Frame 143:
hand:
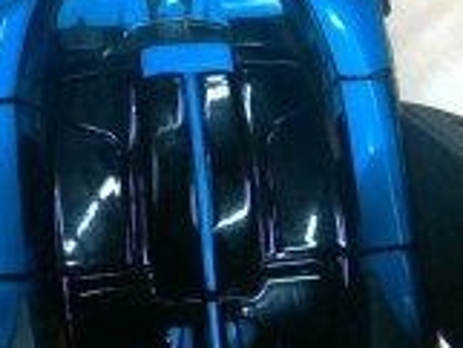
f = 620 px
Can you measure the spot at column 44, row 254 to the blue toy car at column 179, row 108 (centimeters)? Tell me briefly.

They're about 2.5 cm apart.

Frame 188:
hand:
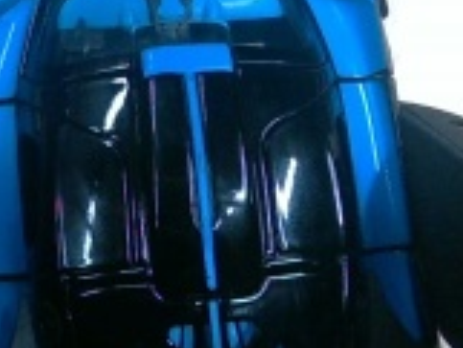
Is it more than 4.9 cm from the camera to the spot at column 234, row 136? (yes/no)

Yes

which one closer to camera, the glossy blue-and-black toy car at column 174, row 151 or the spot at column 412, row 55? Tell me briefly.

Closer: the glossy blue-and-black toy car at column 174, row 151

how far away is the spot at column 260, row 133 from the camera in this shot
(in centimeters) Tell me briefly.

I'd estimate 8.2 cm.

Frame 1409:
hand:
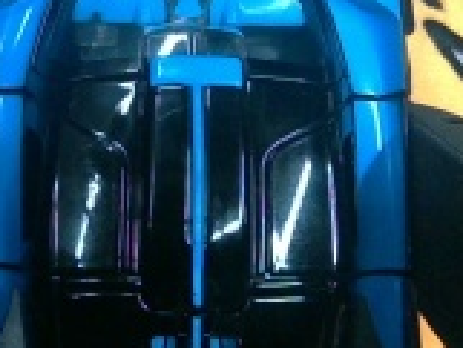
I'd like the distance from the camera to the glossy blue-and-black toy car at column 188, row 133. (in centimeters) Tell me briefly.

About 8.2 cm.

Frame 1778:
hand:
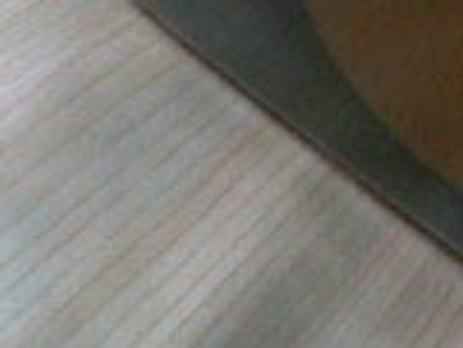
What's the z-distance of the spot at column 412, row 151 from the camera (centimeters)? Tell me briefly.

About 13.7 cm from the camera.

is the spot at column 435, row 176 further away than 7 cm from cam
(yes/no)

Yes

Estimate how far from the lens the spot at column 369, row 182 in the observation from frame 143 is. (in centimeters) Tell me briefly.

Depth: 8.8 cm.

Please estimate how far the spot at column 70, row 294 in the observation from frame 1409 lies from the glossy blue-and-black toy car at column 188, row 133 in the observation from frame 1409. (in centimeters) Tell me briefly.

The distance is about 2.6 cm.

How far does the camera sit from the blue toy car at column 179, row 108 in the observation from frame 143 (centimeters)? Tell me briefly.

It's 7.6 cm away.

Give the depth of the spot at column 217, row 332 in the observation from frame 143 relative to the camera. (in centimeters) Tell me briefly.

7.5 cm.

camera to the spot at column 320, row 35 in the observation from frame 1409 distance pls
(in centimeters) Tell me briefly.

Around 9.0 cm.

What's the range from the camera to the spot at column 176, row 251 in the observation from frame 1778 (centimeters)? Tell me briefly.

That's 14.8 cm.

